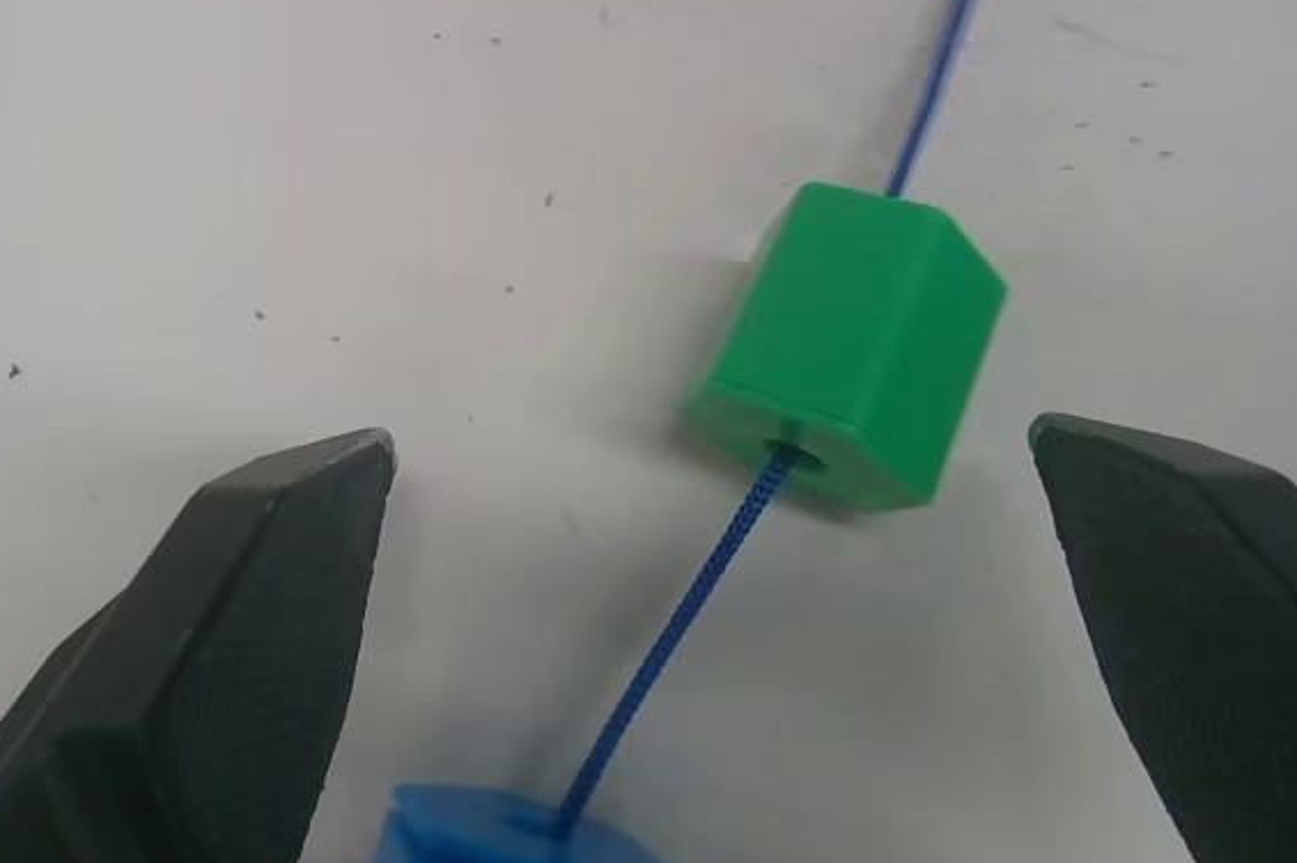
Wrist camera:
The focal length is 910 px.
Hey, the place where the blue block seen at (467, 854) is: how would the green block seen at (859, 331) have to move to get there, in the camera's left/right, up/down and forward/back?
A: right: 3.8cm, up: 4.9cm, back: 1.0cm
B: left: 3.8cm, down: 4.9cm, back: 1.0cm
C: right: 3.8cm, down: 4.9cm, back: 1.0cm
D: left: 3.8cm, up: 4.9cm, back: 1.0cm

B

Is a gripper opening of 1.1cm wide enough to fit around the green block seen at (859, 331)?
A: Yes
B: No

B

